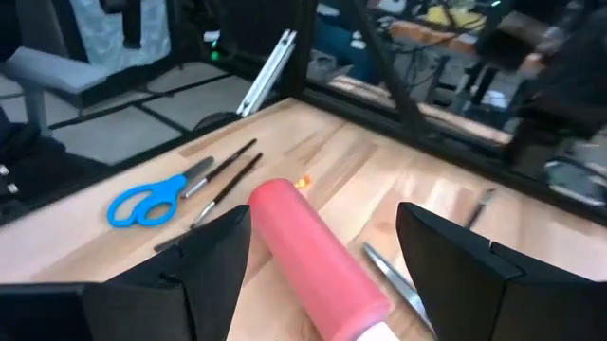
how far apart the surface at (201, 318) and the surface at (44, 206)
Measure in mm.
288 mm
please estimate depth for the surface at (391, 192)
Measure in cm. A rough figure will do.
36 cm
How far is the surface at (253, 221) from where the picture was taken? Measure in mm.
262 mm
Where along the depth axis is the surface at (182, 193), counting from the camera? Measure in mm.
308 mm
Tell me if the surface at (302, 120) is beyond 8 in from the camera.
yes
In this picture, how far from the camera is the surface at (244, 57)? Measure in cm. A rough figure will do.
62 cm
